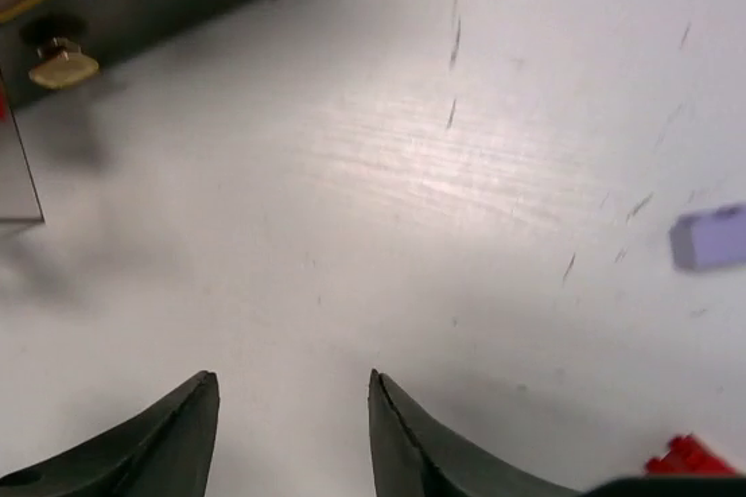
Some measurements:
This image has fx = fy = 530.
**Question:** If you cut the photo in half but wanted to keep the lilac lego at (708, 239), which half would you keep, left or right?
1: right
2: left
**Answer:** 1

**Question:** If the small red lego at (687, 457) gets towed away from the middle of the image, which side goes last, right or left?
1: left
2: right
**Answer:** 1

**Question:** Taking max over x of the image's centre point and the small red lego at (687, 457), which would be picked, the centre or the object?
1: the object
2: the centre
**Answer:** 1

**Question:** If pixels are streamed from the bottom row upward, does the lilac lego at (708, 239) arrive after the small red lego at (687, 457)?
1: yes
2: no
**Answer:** 1

